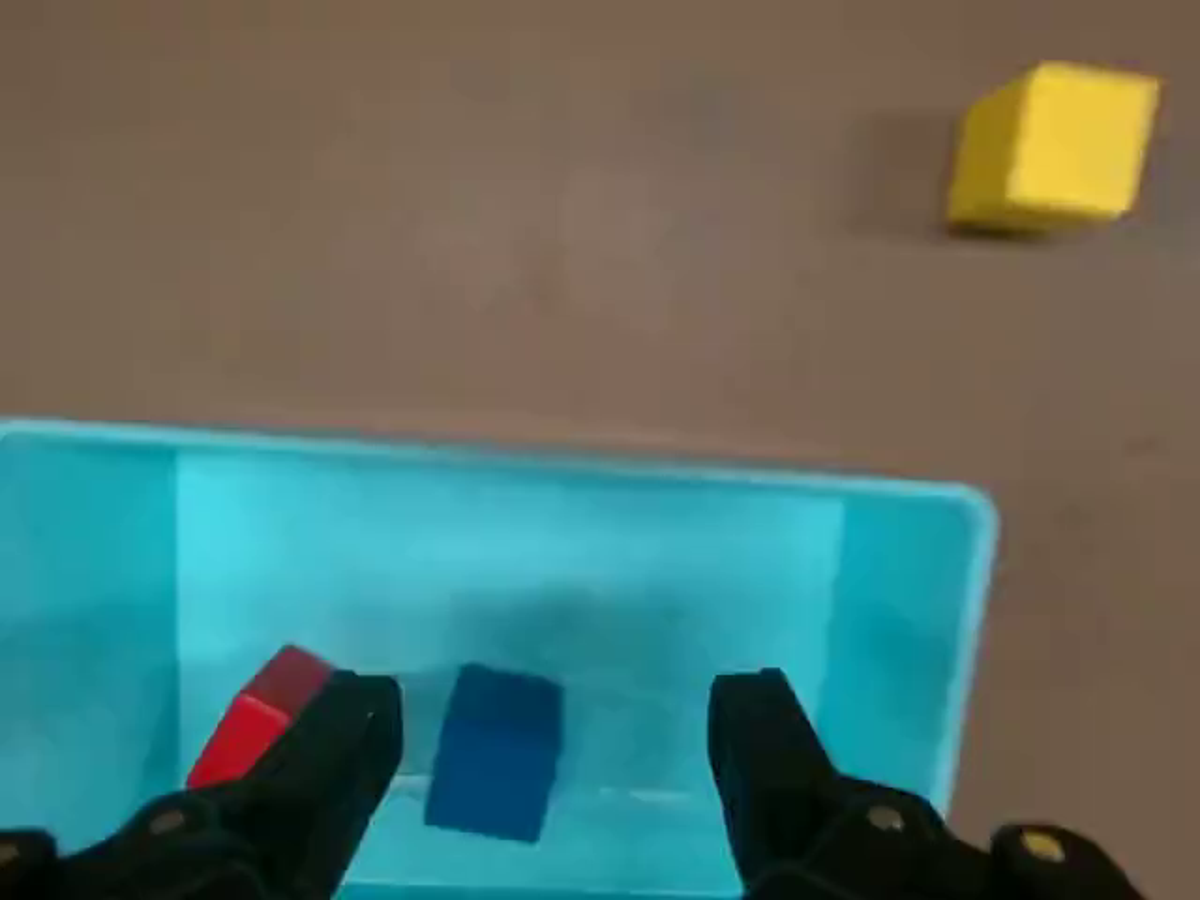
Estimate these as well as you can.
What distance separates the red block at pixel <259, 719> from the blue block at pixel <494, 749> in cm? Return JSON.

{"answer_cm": 9.1}

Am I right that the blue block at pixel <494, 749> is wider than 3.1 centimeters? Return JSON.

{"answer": true}

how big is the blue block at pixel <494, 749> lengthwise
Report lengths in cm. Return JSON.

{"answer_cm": 6.9}

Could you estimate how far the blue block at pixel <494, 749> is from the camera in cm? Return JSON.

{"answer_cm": 28.5}

